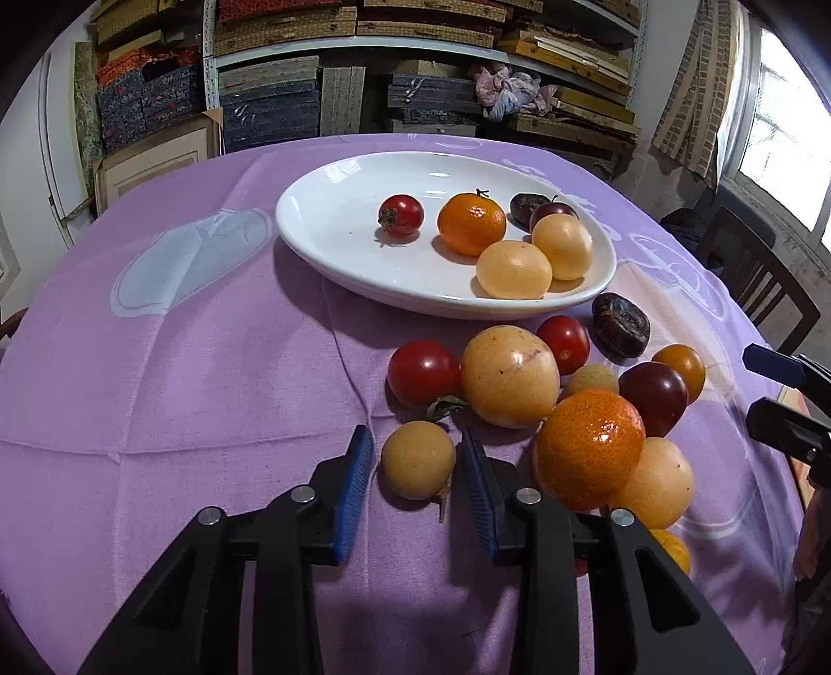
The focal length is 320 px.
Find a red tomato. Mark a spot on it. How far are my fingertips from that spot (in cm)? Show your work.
Where the fingertips would meet: pixel (416, 437), depth ≈ 13.1 cm
Red tomato: pixel (422, 373), depth ≈ 12.4 cm
Ahead = object depth - fingertip depth = 12.4 - 13.1 = -0.7 cm
Right of the fingertips ≈ 0.2 cm
Down from the fingertips ≈ -2.7 cm
Total distance = √(ahead² + right² + down²) = √((-0.7)² + 0.2² + (-2.7)²) = 2.8 cm
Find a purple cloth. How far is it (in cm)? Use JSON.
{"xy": [214, 394], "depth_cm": 13.6}
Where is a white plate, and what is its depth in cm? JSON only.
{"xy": [327, 212], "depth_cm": 23.1}
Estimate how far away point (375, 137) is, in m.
0.485
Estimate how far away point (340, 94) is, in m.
0.903
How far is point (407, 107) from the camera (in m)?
0.970
